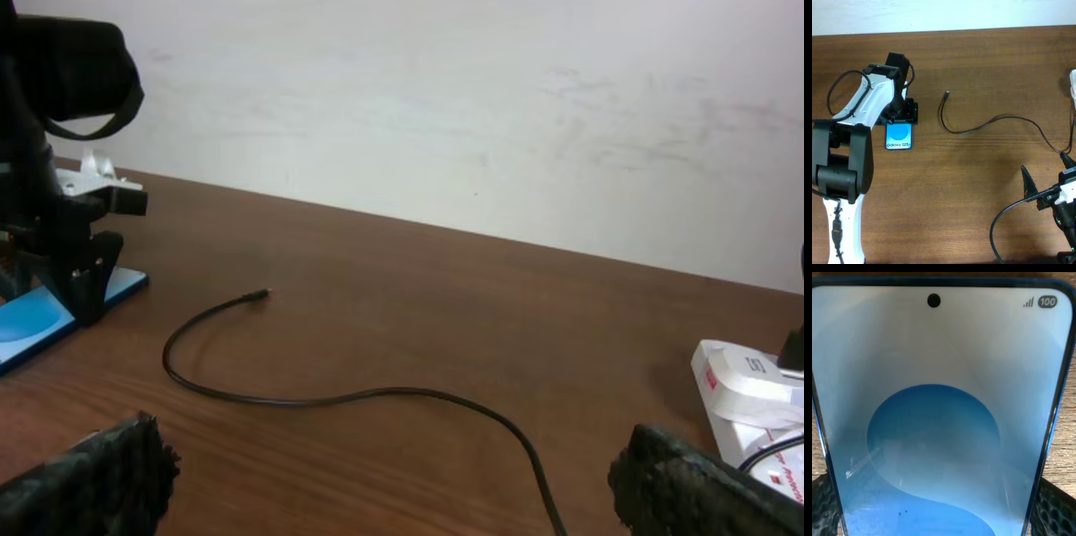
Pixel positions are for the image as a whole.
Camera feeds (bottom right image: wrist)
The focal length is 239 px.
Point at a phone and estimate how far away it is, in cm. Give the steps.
Location: (934, 366)
Edges: (813, 406), (1058, 406)
Size in the image = 1058 − 813 = 245 px
True size ≈ 7.7 cm
Depth = focal length × true size ÷ size in the image = 239 × 7.7 ÷ 245 = 7.5 cm
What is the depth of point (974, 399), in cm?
7.3
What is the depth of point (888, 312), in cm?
6.3
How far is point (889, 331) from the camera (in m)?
0.065
